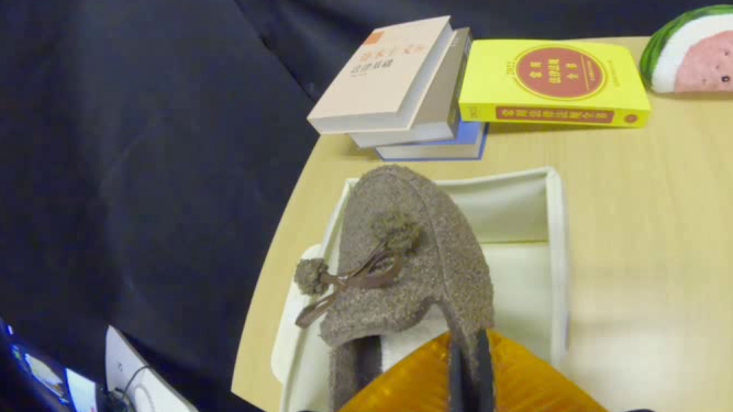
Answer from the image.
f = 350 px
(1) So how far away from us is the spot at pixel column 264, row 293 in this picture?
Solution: 20.4 in
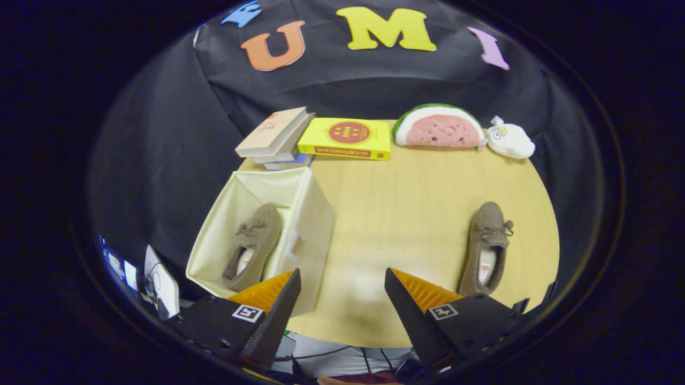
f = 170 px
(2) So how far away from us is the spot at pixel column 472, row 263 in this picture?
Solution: 9.0 in
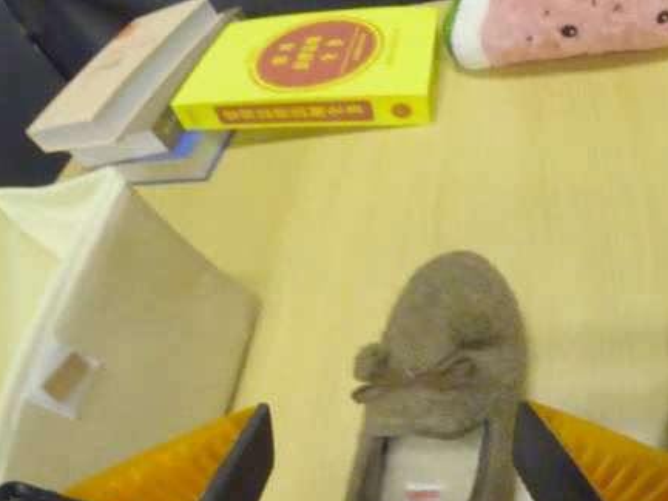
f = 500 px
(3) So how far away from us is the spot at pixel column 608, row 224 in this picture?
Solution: 11.9 in
